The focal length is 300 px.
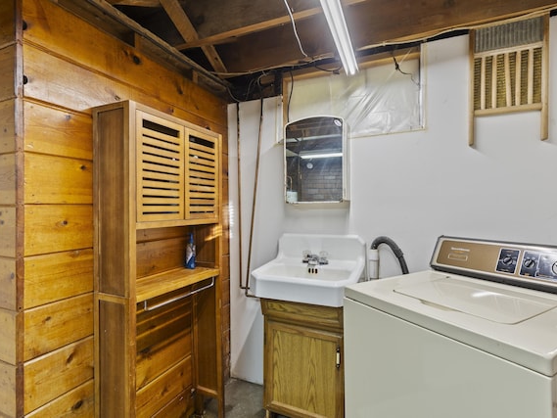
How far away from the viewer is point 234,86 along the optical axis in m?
2.38

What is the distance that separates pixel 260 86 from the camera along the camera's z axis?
231 centimetres

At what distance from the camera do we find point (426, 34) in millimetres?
1754

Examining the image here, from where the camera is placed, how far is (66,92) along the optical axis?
1.28 metres

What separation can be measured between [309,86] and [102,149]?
1457 mm

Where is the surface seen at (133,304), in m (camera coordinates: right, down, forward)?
(-0.64, 0.42, 1.31)

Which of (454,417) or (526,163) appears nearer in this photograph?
(454,417)

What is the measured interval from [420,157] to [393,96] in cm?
44

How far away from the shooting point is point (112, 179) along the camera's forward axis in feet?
4.40

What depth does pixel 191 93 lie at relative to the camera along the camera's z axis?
2.04m

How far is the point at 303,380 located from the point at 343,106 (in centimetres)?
177

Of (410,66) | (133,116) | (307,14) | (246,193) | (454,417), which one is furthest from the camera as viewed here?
(246,193)

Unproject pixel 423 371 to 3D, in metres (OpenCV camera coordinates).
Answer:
(0.45, 0.50, 0.92)

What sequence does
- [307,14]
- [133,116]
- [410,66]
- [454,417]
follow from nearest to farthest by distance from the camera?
[454,417] < [133,116] < [307,14] < [410,66]

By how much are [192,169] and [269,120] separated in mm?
846

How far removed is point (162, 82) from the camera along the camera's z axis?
1792 millimetres

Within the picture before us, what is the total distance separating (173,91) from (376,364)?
1.84 metres

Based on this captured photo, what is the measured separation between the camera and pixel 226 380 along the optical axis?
2324 mm

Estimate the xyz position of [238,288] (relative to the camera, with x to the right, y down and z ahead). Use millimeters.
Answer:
(-320, 630, 2370)

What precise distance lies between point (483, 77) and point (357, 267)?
133 centimetres

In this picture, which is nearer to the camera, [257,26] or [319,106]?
[257,26]

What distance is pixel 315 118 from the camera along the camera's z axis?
6.84 ft

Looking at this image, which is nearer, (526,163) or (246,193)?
(526,163)
